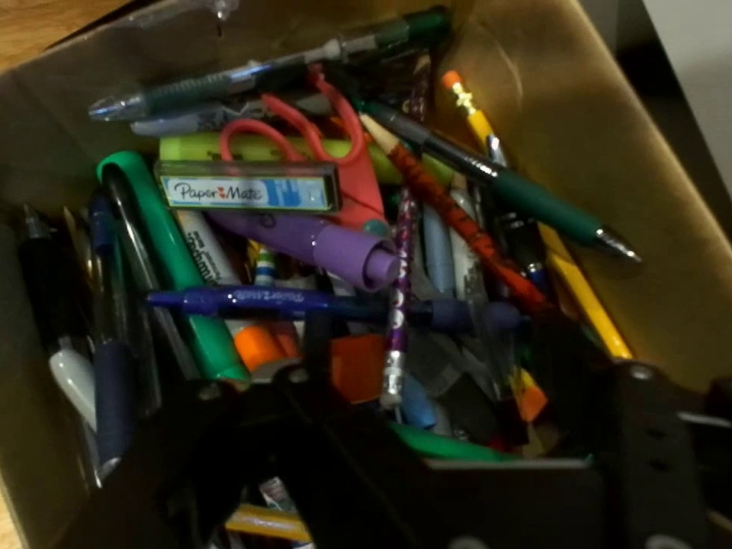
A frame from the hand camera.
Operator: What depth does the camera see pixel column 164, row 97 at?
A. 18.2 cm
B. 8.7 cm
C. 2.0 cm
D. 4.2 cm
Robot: A. 18.2 cm
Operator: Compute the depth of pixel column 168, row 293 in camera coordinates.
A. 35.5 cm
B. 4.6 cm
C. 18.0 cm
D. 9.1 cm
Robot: C. 18.0 cm
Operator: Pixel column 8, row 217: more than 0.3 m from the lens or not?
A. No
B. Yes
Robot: A. No
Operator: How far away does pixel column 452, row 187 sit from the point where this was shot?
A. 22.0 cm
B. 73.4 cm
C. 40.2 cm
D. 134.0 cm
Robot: A. 22.0 cm
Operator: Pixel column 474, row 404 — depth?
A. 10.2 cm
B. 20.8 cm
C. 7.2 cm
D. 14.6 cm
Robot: B. 20.8 cm
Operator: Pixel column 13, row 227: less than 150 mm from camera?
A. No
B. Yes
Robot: A. No
